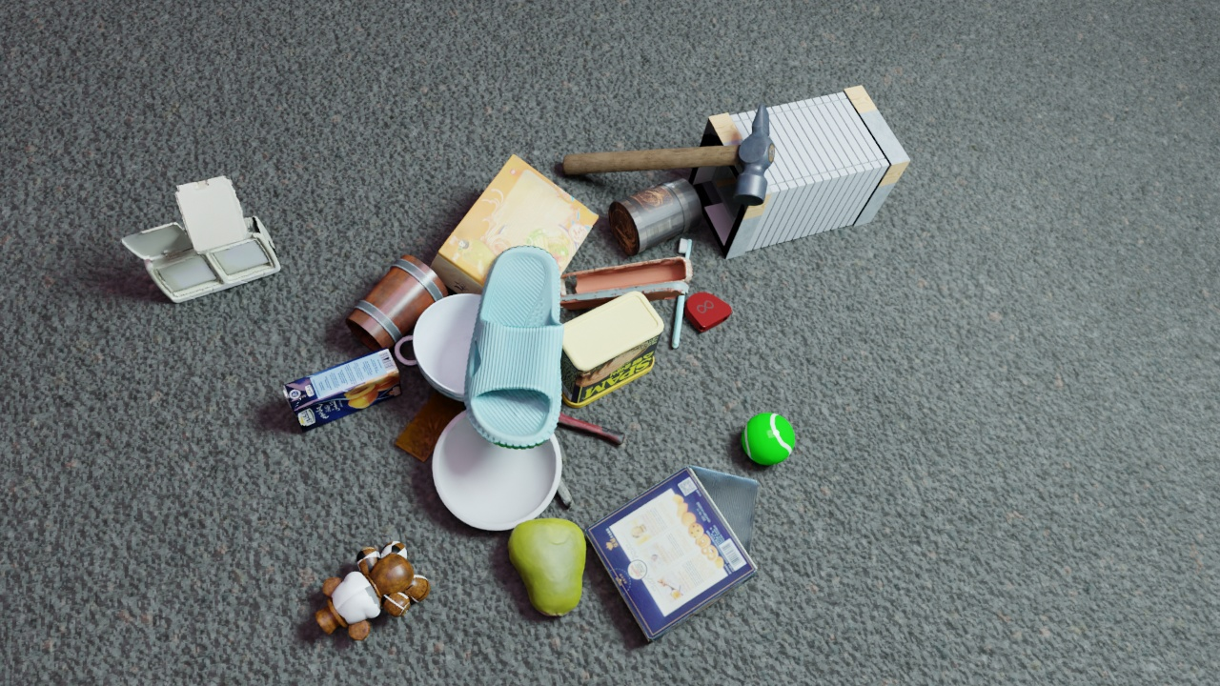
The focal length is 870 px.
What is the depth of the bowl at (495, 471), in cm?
103.5
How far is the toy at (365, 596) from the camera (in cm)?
95.1
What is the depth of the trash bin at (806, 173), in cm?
125.4
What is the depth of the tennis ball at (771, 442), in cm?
109.1
